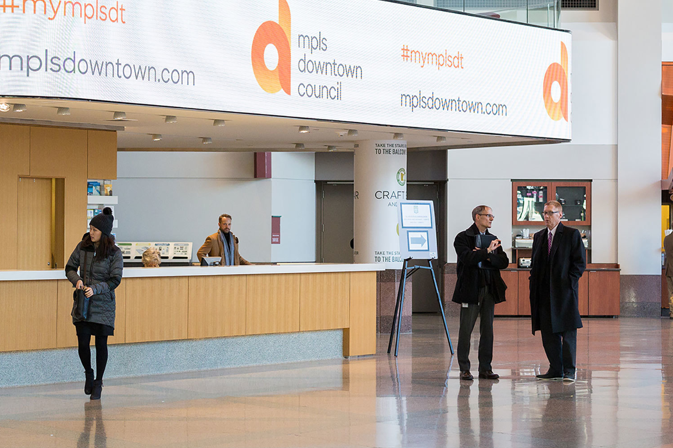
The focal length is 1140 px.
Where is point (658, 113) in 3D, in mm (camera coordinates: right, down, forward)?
(6014, -2066, 21069)

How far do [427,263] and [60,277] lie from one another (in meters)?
6.98

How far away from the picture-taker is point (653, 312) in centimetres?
2095

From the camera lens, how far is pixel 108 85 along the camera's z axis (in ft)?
35.9

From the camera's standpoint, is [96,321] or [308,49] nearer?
[96,321]

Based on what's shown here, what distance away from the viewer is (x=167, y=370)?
11.9 m

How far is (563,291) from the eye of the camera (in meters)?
10.9

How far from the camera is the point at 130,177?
21794 mm

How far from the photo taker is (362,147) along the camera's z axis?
16.1m

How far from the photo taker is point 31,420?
8.83 meters

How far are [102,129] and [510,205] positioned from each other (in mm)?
9304

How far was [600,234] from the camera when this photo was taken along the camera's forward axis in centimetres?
2122

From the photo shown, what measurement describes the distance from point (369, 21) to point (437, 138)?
108 inches

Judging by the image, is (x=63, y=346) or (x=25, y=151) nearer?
(x=63, y=346)

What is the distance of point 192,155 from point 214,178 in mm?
620

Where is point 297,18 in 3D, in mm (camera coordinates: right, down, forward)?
(-431, -2296, 12704)

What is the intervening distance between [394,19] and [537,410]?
6061mm

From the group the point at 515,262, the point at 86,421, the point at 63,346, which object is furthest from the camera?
the point at 515,262

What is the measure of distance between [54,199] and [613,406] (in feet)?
25.7

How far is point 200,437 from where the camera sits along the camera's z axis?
8.08m

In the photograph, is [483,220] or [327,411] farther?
[483,220]

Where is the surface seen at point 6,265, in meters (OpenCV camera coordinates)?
(-3.90, 0.48, 13.72)

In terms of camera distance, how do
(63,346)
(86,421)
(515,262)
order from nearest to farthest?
(86,421) → (63,346) → (515,262)
